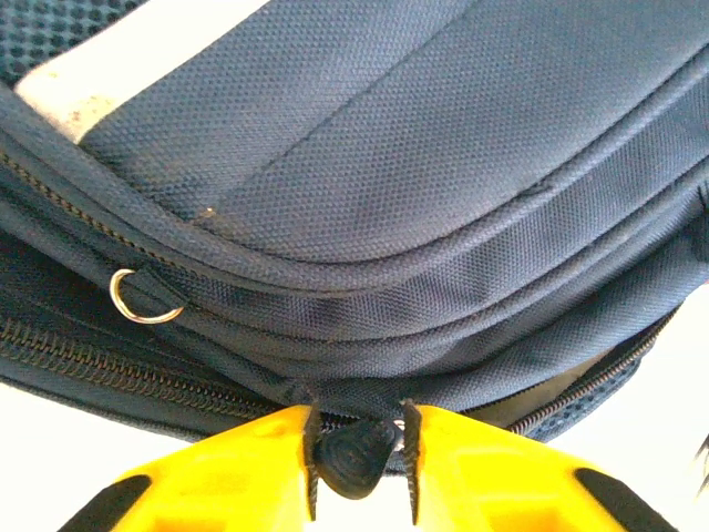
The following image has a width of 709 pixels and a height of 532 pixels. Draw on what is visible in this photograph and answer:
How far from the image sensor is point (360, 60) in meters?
0.069

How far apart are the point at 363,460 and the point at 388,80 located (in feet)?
0.236

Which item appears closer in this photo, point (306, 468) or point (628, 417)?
point (306, 468)

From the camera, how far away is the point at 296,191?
67 millimetres

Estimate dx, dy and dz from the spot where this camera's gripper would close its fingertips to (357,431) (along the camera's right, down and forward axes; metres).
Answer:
(-0.001, 0.000, -0.001)

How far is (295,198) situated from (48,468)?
0.103m

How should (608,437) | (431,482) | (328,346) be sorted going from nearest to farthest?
(431,482)
(328,346)
(608,437)

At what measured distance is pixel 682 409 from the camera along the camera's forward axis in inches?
12.00

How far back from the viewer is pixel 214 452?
0.072 metres

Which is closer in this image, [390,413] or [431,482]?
[431,482]

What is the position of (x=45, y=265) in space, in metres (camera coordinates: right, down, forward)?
(-0.061, 0.000, 0.085)

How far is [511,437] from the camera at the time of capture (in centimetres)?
7.3

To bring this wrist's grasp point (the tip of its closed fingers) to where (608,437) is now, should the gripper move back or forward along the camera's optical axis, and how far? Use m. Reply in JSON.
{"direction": "forward", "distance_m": 0.163}

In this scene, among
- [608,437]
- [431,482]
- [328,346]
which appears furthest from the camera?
[608,437]

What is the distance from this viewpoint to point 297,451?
7.1 cm

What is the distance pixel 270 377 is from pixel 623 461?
0.880 ft

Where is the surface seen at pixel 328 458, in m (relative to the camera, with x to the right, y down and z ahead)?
(-0.005, 0.038, 0.087)

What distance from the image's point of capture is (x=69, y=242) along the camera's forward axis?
7.6 centimetres

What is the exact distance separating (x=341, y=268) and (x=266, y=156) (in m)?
0.021

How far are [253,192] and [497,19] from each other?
0.053 meters

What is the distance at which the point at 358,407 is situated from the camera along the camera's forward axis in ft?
0.335

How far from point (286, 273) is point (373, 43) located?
0.039 meters

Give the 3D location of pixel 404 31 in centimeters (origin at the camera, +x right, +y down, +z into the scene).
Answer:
(0.8, -3.8, 7.1)

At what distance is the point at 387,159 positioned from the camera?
7.1cm

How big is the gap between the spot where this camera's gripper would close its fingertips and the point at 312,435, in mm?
13

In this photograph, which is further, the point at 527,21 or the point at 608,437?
the point at 608,437

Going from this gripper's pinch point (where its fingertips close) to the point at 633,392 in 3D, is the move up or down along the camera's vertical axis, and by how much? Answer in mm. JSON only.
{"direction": "down", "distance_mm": 45}
